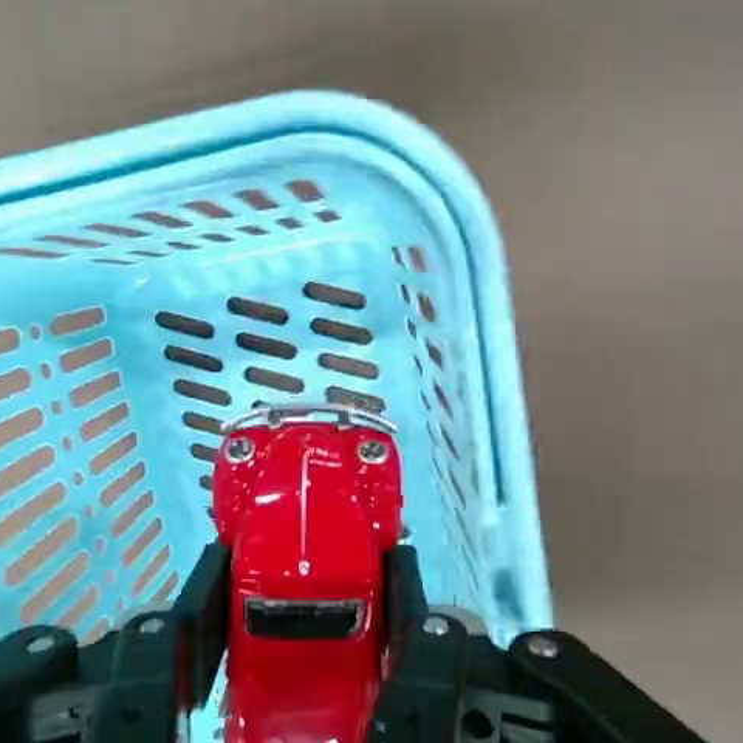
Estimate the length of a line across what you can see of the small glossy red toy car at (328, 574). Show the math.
Physical size ≈ 3.3 cm
Endpoints: (232, 574), (383, 574)
Apparent size = 383 - 232 = 151 px
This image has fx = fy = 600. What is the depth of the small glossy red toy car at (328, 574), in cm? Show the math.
Depth = focal length × physical size / apparent size = 600 × 3.3 / 151 = 13.1 cm
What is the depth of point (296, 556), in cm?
13.0
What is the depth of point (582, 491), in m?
0.376
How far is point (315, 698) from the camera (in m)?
0.131
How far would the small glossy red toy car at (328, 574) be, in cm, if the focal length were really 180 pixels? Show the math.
Depth = focal length × physical size / apparent size = 180 × 3.3 / 151 = 3.9 cm
